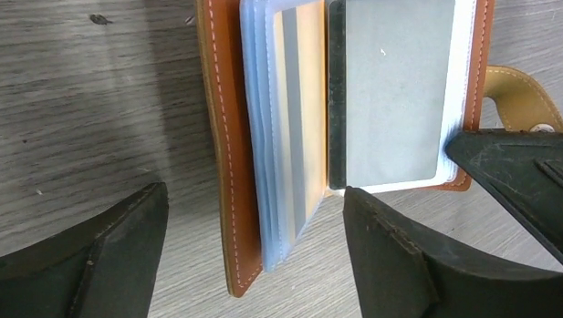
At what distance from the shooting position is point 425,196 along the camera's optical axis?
0.268m

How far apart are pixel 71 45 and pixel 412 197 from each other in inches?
8.43

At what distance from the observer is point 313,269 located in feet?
0.719

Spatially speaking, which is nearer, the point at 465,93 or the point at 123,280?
the point at 123,280

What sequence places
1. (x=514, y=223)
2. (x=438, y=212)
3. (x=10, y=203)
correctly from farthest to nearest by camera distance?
(x=514, y=223)
(x=438, y=212)
(x=10, y=203)

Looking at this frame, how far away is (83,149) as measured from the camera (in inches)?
5.11

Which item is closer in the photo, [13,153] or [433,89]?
[13,153]

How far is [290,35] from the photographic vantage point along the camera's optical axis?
5.25 inches

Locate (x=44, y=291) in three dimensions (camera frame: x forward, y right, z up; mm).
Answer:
(63, -39, -22)

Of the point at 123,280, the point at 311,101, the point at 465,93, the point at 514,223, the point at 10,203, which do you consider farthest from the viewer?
the point at 514,223

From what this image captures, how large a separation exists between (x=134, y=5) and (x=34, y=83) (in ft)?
0.131

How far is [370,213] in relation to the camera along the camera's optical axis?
112 millimetres

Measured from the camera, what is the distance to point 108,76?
12.7cm

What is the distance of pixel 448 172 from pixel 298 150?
8.7 cm

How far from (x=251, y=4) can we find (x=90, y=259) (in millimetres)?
80

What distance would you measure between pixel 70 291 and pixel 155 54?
0.088 m

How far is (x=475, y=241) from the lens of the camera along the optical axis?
33.4 centimetres

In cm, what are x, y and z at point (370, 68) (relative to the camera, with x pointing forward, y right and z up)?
(17.0, 3.8, 3.9)

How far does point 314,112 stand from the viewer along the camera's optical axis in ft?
0.533

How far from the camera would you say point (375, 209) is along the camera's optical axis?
0.376 ft

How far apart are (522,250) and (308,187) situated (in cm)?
33.6

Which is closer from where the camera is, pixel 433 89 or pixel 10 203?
pixel 10 203

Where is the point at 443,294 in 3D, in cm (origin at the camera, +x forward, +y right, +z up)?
(7.0, 2.8, -2.3)
